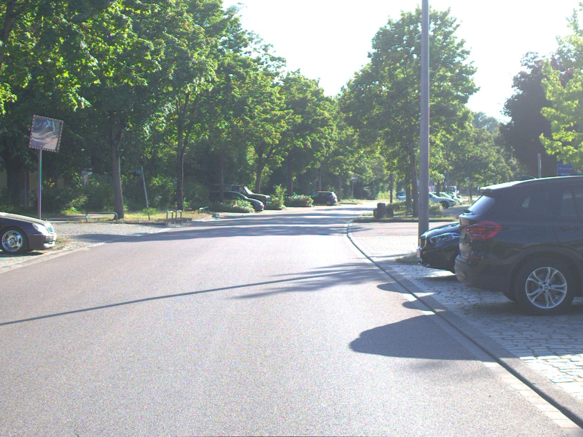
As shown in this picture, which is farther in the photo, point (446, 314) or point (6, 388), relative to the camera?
point (446, 314)

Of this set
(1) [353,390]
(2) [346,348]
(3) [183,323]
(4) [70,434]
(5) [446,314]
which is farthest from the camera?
(5) [446,314]

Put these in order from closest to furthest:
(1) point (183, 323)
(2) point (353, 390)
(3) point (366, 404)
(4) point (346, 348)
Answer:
(3) point (366, 404)
(2) point (353, 390)
(4) point (346, 348)
(1) point (183, 323)

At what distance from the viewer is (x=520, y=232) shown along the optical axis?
15.0 meters

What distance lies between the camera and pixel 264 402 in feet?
29.7

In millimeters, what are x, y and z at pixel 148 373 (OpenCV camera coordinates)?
(-1188, 1283, 10371)

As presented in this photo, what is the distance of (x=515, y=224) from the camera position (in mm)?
15074

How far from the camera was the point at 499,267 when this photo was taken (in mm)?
14975

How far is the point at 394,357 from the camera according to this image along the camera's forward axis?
37.7 ft

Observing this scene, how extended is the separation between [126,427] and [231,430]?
0.68 metres

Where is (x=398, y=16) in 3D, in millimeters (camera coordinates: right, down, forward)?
(5503, -10292, 64155)

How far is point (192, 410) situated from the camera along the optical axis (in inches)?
341

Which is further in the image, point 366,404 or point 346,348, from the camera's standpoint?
point 346,348

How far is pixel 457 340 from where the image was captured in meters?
12.9

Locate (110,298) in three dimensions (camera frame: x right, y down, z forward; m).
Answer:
(-2.52, 1.10, 17.36)

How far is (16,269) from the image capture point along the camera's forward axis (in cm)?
2422

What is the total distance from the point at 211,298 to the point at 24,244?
13.7 meters

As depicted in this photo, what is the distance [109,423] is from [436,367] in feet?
11.6

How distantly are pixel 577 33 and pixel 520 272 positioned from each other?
25878 millimetres

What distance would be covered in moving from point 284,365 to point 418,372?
1186mm

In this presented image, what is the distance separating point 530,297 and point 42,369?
21.6ft

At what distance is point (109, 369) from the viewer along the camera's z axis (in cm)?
1059

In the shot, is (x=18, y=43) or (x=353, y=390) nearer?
(x=353, y=390)
